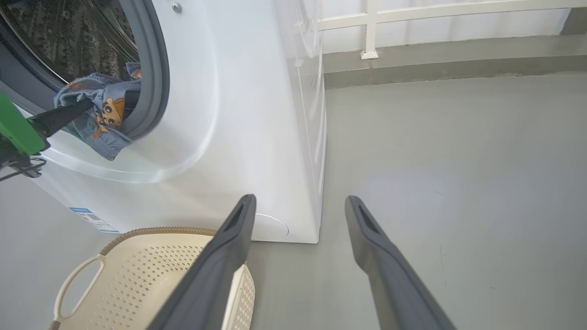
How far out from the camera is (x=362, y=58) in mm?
947

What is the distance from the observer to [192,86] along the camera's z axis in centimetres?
25.5

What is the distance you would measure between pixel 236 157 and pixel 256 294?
26.4 cm

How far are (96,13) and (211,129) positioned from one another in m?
0.499

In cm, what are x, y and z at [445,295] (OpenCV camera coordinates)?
(24.2, 21.0, 35.3)

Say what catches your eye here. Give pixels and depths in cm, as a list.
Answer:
- white railing (371, 27): 86.8 cm
- raised grey kerb (435, 68): 84.8 cm
- big white washing machine (256, 114): 25.1 cm

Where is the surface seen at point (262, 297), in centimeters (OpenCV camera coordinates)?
(-5.6, 23.7, 39.9)

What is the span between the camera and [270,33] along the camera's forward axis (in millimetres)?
192

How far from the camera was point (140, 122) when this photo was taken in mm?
305

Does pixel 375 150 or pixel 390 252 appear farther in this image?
pixel 375 150

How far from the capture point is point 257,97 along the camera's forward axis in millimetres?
236

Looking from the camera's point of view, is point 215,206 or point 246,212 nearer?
point 246,212

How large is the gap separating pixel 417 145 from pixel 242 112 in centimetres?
54.2

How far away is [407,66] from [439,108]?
24.0 cm

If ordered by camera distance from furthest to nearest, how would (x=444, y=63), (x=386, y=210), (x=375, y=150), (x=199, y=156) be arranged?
(x=444, y=63) > (x=375, y=150) > (x=386, y=210) > (x=199, y=156)

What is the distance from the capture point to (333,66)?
0.946 m

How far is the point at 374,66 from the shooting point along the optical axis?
0.890m

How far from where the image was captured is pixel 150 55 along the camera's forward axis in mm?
234
